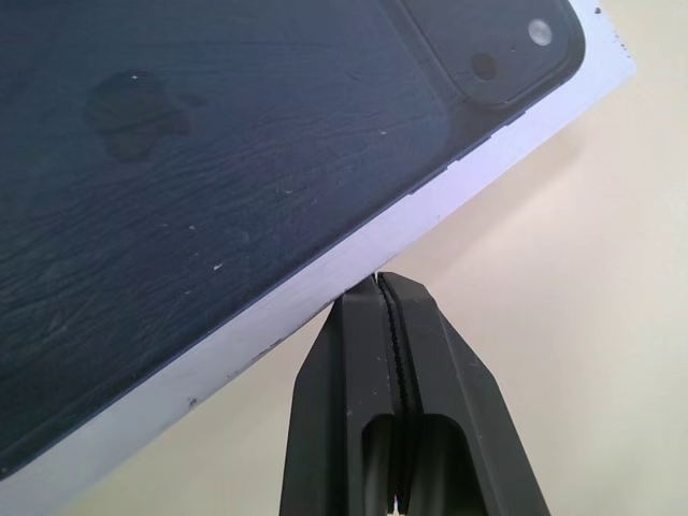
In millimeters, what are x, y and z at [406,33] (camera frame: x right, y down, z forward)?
(16, -52, 98)

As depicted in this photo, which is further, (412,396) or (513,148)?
(513,148)

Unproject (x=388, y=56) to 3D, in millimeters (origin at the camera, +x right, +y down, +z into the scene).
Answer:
(12, -46, 97)

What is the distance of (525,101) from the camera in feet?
0.343

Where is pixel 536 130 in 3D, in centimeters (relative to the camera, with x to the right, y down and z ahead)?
(4.9, -3.2, 10.5)

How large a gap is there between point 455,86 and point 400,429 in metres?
0.078

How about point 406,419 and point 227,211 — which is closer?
point 406,419

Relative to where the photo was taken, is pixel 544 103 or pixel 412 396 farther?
pixel 544 103

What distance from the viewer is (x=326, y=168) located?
90 mm

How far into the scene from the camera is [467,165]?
0.098 metres

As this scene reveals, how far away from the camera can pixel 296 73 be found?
0.300 feet

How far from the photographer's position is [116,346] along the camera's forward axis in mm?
78

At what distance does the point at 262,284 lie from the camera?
0.278 feet

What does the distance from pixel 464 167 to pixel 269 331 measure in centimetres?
5.8

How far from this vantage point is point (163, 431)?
77 mm

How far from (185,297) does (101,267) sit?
16 mm

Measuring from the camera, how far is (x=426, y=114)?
0.319 feet

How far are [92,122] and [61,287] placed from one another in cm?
3.2

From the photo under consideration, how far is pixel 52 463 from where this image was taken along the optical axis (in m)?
0.074

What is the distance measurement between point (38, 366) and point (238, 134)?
0.187ft

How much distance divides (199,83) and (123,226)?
1.29 inches
